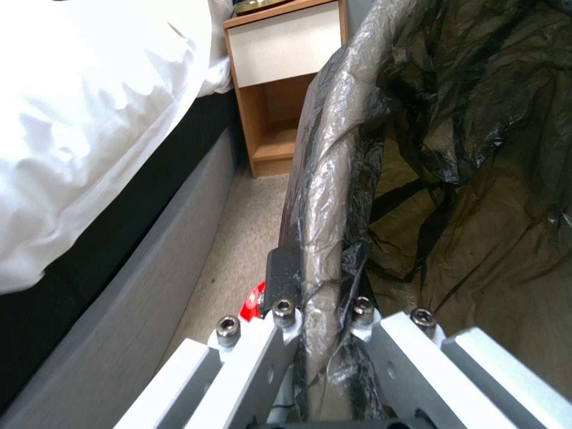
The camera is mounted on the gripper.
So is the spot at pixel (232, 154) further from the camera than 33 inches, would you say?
yes
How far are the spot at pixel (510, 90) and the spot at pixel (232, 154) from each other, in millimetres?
around 1006 millimetres
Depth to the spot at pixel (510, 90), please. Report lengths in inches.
around 7.3 inches
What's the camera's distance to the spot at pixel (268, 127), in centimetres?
around 128.9 centimetres
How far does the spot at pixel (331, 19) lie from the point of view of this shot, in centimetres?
around 86.3 centimetres
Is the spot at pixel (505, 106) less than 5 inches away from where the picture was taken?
no
